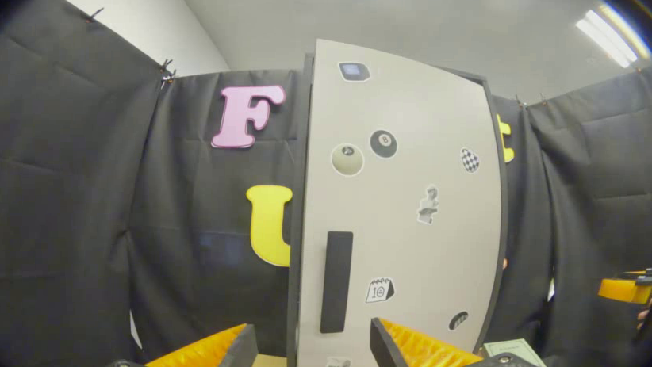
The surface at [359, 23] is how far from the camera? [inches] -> Approx. 76.3 in.
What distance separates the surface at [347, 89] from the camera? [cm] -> Approx. 43.6 cm.
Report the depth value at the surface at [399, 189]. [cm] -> Approx. 40.0 cm.
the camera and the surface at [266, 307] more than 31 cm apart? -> Yep.
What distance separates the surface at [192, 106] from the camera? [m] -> Approx. 0.969 m.
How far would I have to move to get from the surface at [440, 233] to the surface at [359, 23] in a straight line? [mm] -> Approx. 2399 mm.
